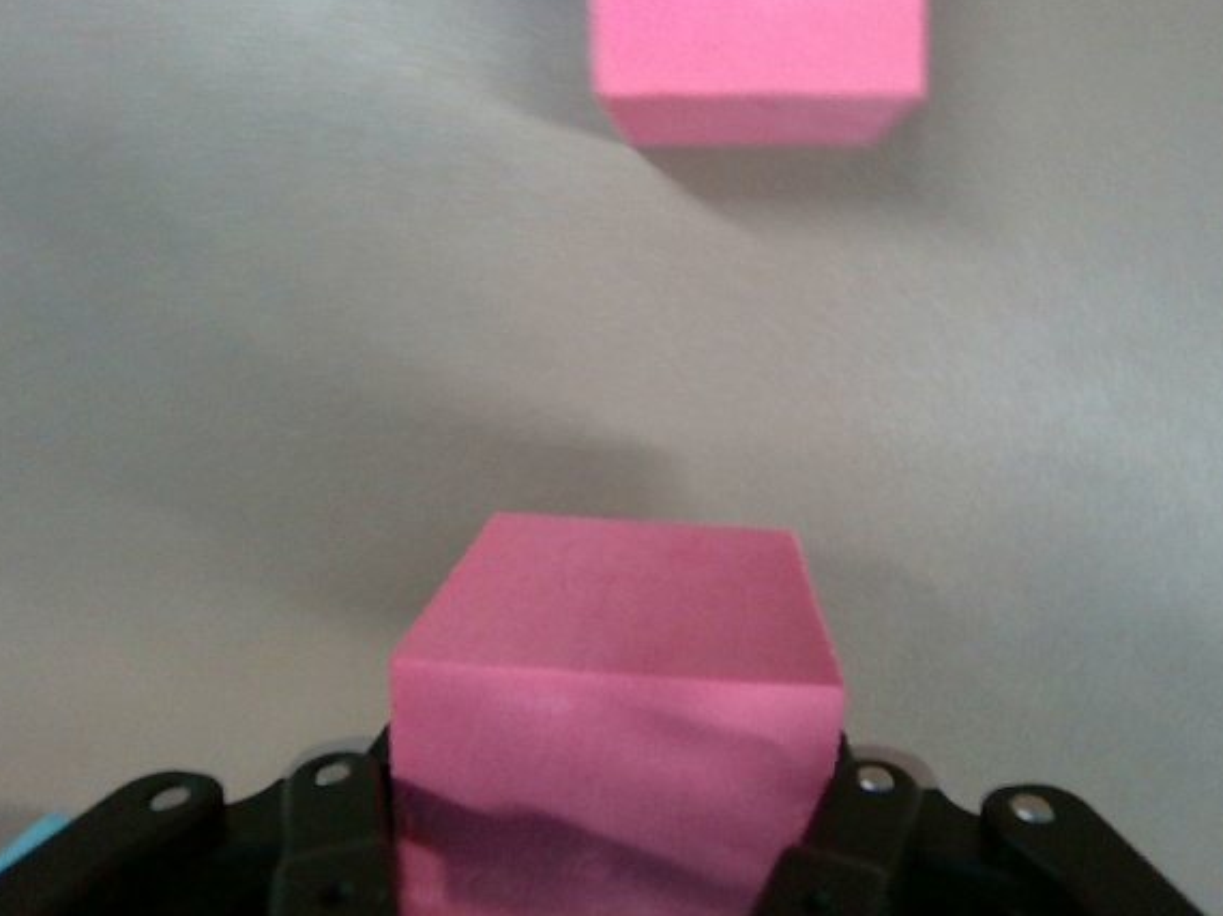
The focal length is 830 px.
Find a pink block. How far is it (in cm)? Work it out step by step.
Location: (760, 9)
Edges: (591, 16), (925, 16)
Size in the image = 925 - 591 = 334 px
Physical size ≈ 5.9 cm
Distance = focal length × physical size / size in the image = 830 × 5.9 / 334 = 14.7 cm
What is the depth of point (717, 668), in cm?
11.3
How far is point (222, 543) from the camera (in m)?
0.228
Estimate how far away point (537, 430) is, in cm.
22.0
